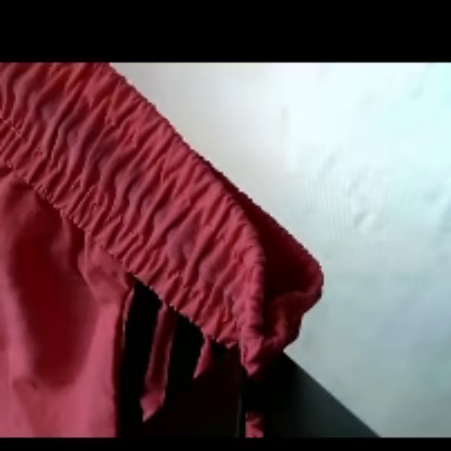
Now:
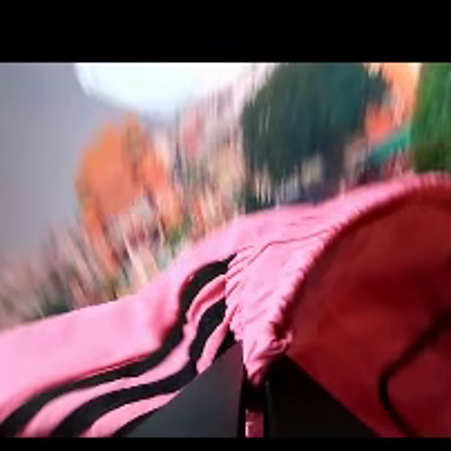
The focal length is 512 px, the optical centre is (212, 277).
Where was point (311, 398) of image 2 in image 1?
on the gripper
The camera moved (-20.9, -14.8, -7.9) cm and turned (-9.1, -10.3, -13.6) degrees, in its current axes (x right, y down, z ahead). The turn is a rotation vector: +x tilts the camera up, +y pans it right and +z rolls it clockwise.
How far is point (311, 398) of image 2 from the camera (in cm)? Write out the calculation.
In image 1: it moves with the camera, so can't triangulate
Depth ≈ 12.1 cm
